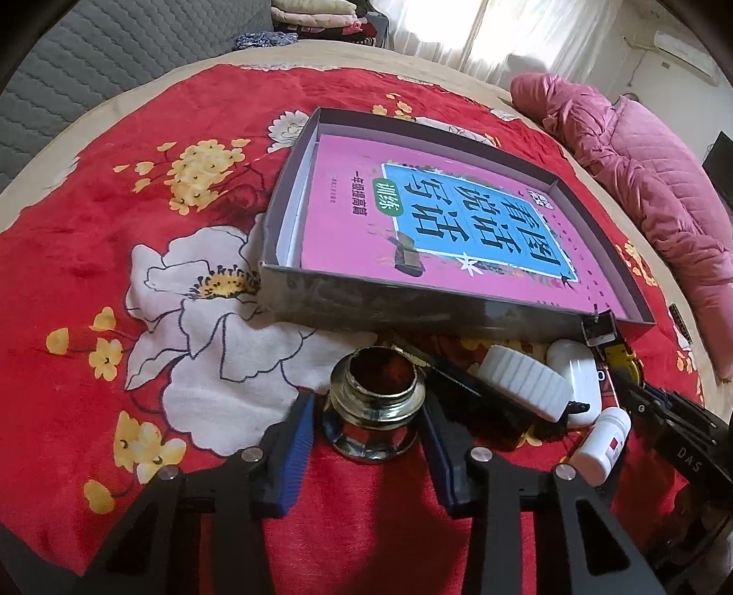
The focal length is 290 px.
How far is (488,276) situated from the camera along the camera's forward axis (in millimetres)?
177

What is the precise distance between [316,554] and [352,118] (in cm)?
32.9

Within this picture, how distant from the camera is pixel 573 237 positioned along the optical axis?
25.6 cm

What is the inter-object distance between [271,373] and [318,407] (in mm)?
24

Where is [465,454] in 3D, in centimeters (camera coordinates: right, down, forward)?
(2.9, 4.6, 7.3)

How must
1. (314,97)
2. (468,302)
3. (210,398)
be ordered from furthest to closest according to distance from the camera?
1. (314,97)
2. (468,302)
3. (210,398)

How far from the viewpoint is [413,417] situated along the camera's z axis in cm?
10.2

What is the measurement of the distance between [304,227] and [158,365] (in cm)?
10.9

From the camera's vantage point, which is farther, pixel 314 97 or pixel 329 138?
pixel 314 97

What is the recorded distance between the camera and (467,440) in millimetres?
80

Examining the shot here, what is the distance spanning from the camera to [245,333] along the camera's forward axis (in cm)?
11.3

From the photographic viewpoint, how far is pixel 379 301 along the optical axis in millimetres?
123

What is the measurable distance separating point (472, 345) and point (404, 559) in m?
0.12

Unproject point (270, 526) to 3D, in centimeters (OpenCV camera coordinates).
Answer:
(-3.5, 8.2, 7.6)

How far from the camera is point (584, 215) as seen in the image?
0.843 feet

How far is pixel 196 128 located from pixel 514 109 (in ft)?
3.60

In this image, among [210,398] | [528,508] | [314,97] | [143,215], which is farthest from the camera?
[314,97]

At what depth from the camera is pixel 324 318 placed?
131mm

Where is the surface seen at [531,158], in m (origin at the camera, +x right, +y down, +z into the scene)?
(0.293, -0.259, 0.421)

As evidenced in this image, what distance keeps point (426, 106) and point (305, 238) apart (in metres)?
0.38

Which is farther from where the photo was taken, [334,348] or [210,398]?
[334,348]

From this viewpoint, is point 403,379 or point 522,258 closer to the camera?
point 403,379

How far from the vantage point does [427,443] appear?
0.296 ft
